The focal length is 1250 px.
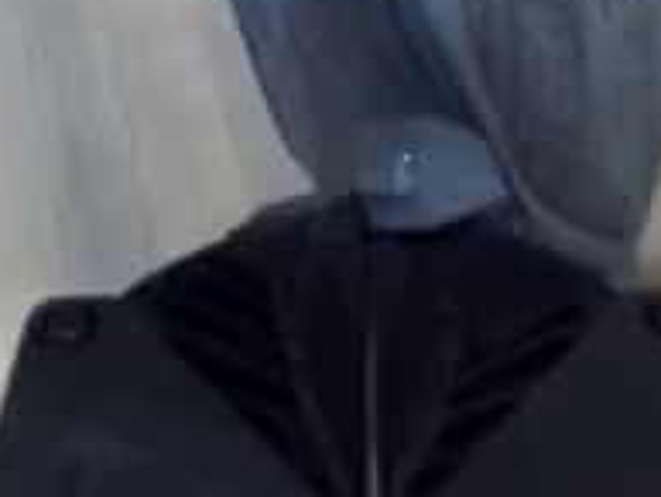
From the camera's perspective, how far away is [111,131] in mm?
277

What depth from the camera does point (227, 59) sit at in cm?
27.2

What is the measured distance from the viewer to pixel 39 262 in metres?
0.282

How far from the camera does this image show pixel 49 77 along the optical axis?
0.278m

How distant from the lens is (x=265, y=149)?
272mm

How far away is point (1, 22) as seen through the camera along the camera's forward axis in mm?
279

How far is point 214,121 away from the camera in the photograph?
0.273 meters
